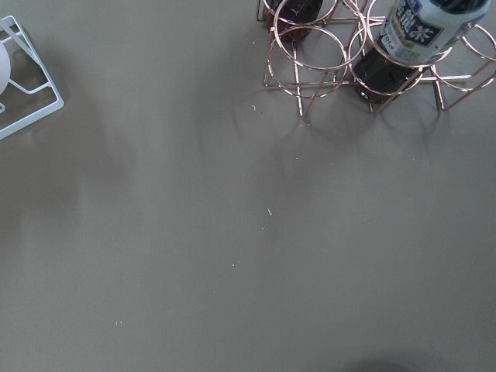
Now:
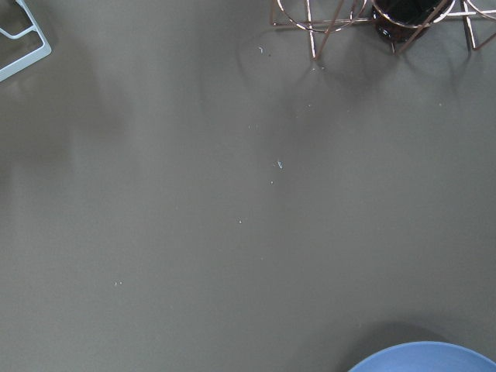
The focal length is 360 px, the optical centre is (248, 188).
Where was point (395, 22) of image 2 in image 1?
[372, 89]
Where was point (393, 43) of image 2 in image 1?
[371, 104]
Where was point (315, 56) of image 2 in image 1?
[302, 114]
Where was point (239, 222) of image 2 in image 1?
[232, 264]
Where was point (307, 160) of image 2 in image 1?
[294, 208]
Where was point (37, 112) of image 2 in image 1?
[48, 161]
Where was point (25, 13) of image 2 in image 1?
[42, 70]
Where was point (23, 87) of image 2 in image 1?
[36, 138]
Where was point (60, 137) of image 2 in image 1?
[68, 184]
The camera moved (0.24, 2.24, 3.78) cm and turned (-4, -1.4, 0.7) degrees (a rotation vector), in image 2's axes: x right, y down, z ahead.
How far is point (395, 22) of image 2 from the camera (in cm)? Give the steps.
Match in image 1: (372, 89)
Lens distortion: small
Corrected for the turn = (372, 89) rotated by (4, 1.4, -0.7) degrees = (383, 59)
Disparity in y = 59 − 22 = 37 px
Pixels from centre = 59 − 188 = -129 px
Depth = (focal length × move down − pixels from centre × move ahead) ÷ disparity = (360 × 2.24 − (-129) × 3.78) ÷ 37 = (806.4 − (-487.62)) ÷ 37 = 1294.02 ÷ 37 = 35.0 cm
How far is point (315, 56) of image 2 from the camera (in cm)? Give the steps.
Match in image 1: (302, 114)
Lens distortion: small
Corrected for the turn = (302, 114) rotated by (4, 1.4, -0.7) degrees = (311, 86)
Disparity in y = 86 − 56 = 30 px
Pixels from centre = 86 − 188 = -102 px
Depth = (focal length × move down − pixels from centre × move ahead) ÷ disparity = (360 × 2.24 − (-102) × 3.78) ÷ 30 = (806.4 − (-385.56)) ÷ 30 = 1191.96 ÷ 30 = 39.7 cm
